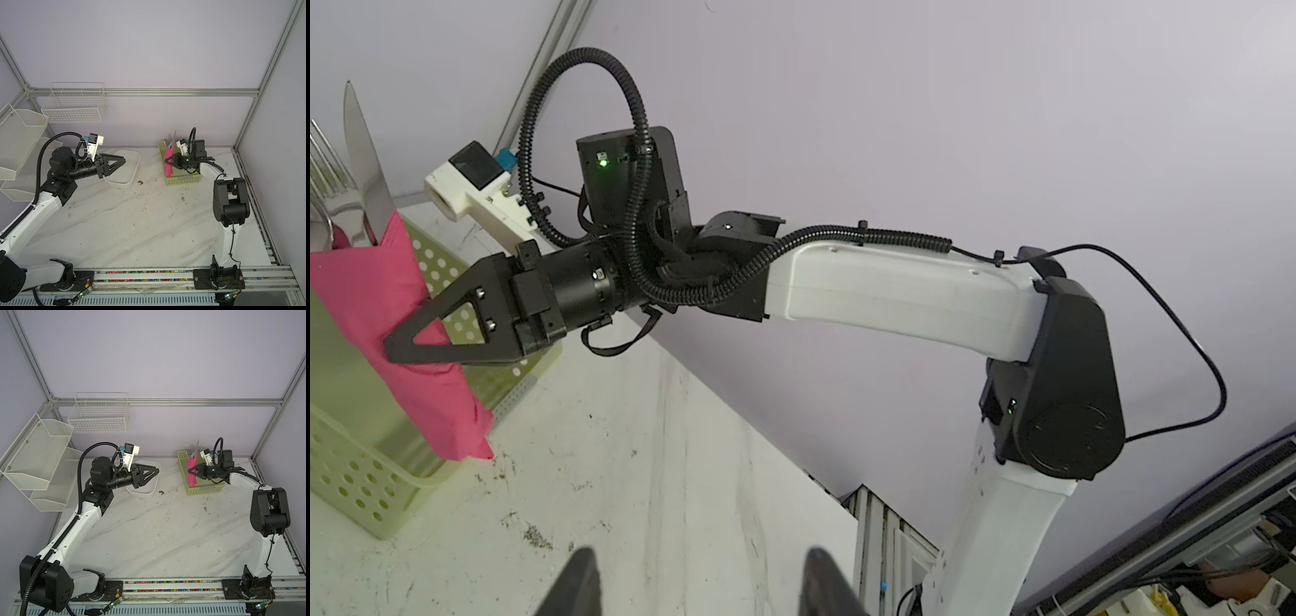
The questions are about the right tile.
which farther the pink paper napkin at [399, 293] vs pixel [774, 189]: pixel [774, 189]
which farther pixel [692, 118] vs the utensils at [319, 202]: pixel [692, 118]
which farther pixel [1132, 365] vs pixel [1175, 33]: pixel [1132, 365]
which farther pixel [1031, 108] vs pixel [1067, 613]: pixel [1067, 613]
